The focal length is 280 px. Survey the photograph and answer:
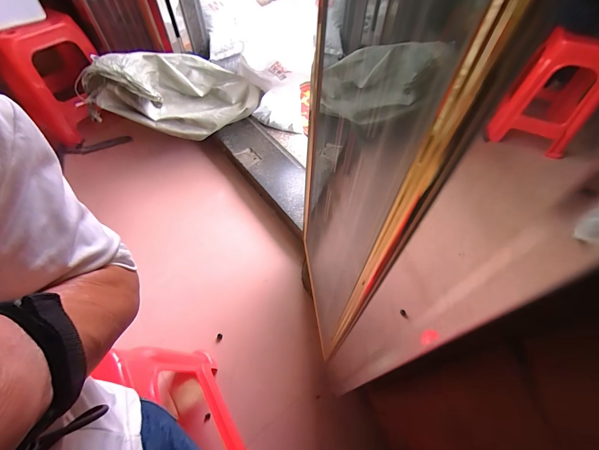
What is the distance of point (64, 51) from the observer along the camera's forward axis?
1.305 meters

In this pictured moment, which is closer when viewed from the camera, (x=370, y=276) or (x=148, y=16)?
(x=370, y=276)

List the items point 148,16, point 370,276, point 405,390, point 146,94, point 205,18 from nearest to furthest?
1. point 370,276
2. point 405,390
3. point 146,94
4. point 148,16
5. point 205,18

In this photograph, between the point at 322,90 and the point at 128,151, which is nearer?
the point at 322,90

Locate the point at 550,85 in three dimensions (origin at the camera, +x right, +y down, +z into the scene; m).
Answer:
(0.091, -0.050, 0.100)

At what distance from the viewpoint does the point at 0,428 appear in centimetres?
9.1

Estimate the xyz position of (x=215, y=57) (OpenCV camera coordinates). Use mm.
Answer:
(-457, -910, 1505)

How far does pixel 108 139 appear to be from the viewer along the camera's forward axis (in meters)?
1.482

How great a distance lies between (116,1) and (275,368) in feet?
5.339

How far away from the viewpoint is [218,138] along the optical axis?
134.8 centimetres

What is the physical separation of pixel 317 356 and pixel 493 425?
2.117 ft

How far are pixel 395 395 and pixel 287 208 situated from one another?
712mm

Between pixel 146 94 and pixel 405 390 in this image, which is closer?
pixel 405 390

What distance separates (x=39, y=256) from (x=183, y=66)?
1.407 m

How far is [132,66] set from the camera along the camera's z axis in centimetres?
108.1

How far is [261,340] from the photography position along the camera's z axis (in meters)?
0.920

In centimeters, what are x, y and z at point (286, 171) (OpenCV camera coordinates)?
(-5.9, -23.7, 122.7)

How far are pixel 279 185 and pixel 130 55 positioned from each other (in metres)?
0.765

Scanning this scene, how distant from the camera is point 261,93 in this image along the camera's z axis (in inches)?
56.26

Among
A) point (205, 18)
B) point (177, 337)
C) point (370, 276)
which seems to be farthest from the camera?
point (205, 18)

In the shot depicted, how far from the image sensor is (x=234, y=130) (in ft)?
4.563

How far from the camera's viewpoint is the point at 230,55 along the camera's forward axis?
4.856 ft

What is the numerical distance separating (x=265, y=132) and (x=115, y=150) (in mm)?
836
